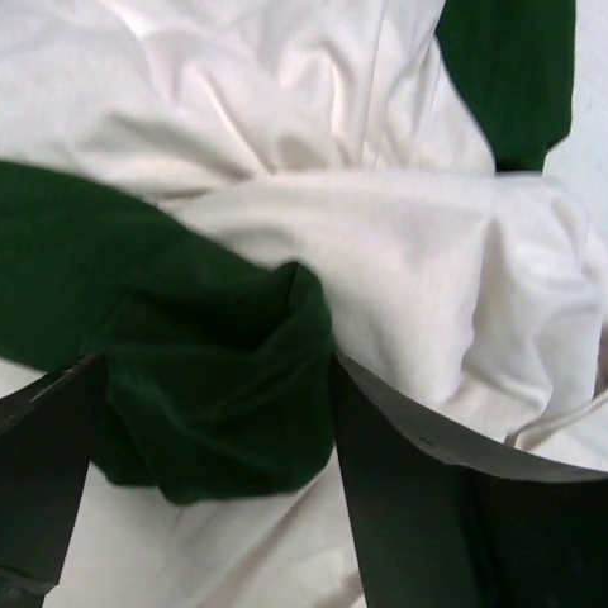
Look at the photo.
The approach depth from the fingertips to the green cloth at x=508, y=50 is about 0.14 meters.
